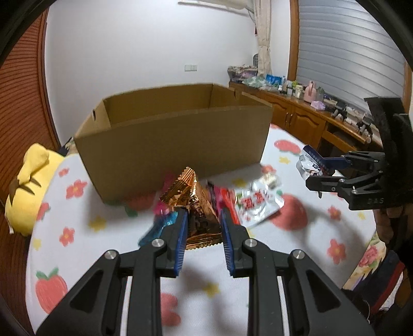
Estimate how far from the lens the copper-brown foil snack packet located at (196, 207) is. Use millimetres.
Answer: Close to 112 millimetres.
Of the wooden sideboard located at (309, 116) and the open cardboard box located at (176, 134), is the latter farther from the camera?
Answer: no
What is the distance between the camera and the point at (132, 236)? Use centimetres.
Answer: Around 18.0 centimetres.
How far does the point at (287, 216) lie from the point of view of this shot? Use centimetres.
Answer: Somewhere near 21.1 centimetres.
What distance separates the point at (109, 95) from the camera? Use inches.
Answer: That's 59.9 inches.
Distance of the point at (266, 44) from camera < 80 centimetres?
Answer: no
